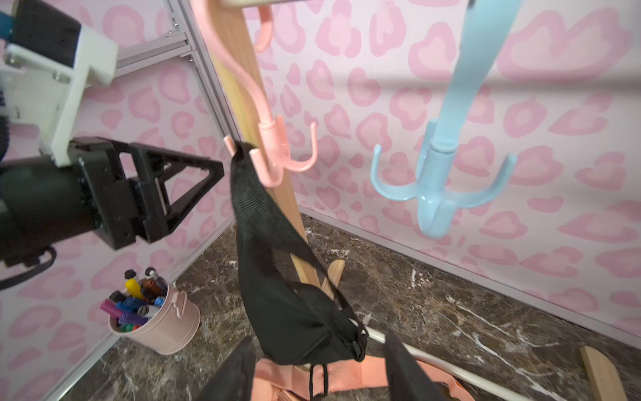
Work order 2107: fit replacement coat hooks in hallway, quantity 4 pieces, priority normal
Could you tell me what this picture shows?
A black robotic gripper is beside a black piece of fabric hanging from a pink hook, with a light blue hook, a small bucket of pens and a pink patterned wall nearby.
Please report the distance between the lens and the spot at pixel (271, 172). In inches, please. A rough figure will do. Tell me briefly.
It's roughly 6 inches from the lens.
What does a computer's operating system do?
It manages the computer's hardware and lets other programs run.
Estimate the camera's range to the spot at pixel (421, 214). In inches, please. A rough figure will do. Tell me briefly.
The camera is 6 inches from the spot at pixel (421, 214).
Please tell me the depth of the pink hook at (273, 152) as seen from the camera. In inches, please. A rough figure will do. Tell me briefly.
I'd estimate 6 inches.
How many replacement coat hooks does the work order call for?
4 pieces
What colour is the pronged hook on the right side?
Light blue
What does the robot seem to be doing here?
It seems to be hanging a black piece of fabric on a hook or taking it off.
